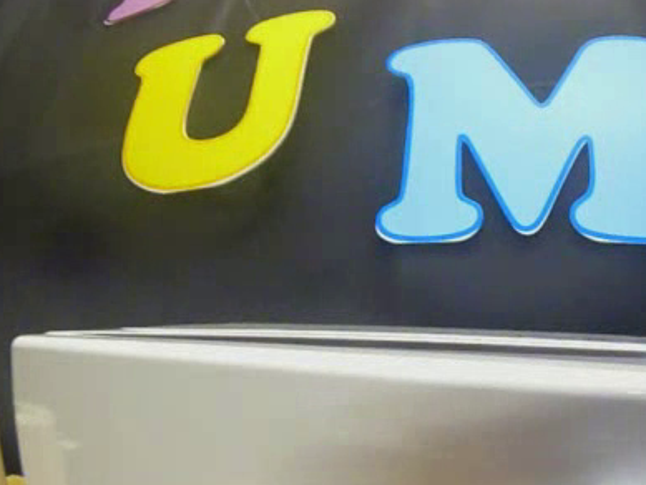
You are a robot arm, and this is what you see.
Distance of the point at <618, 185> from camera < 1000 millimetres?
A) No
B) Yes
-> B)
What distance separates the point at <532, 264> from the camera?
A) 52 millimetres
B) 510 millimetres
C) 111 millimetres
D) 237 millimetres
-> B)
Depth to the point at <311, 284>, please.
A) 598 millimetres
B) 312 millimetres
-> A)
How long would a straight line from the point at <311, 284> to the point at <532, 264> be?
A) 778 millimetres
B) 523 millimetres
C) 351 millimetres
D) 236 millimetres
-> D)
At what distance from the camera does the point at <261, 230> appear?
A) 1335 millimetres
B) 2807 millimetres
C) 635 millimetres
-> C)
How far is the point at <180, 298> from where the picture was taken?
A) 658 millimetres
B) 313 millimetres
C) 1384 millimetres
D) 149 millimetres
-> A)
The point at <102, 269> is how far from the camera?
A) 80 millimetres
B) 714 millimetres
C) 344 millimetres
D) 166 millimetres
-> B)
